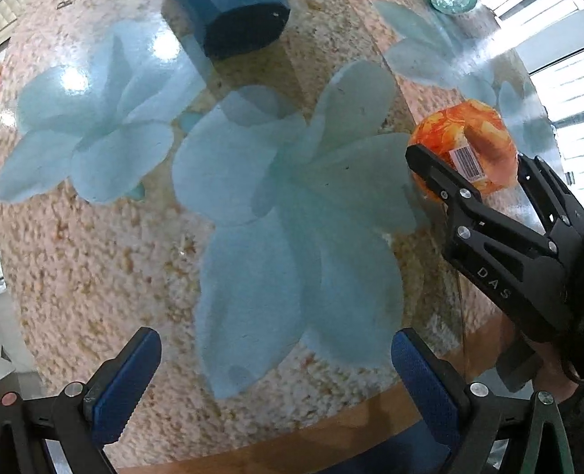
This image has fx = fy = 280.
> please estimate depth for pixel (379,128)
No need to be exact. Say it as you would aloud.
seventeen centimetres
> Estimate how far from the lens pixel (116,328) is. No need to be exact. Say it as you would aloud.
thirteen centimetres
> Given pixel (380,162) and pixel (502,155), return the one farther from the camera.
pixel (380,162)
